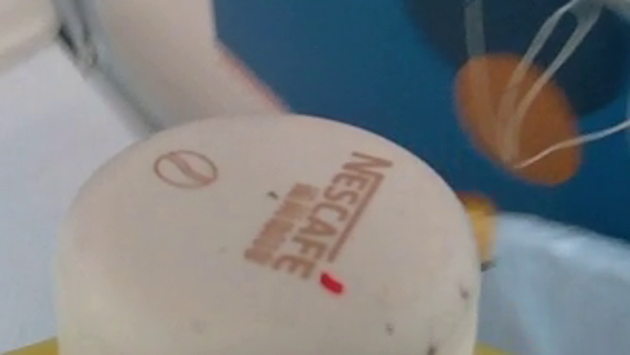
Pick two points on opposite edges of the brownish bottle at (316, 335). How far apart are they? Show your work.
Physical span ≈ 3.4 cm
Edges: (58, 335), (476, 335)
Span in the image = 476 - 58 = 418 px
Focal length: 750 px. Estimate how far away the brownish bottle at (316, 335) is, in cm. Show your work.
Depth = focal length * physical span / span in the image = 750 * 3.4 / 418 = 6.1 cm
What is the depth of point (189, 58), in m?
0.576
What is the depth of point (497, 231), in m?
0.244
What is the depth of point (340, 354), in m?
0.053
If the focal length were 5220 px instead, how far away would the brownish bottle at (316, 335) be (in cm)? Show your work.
Depth = focal length * physical span / span in the image = 5220 * 3.4 / 418 = 42.5 cm
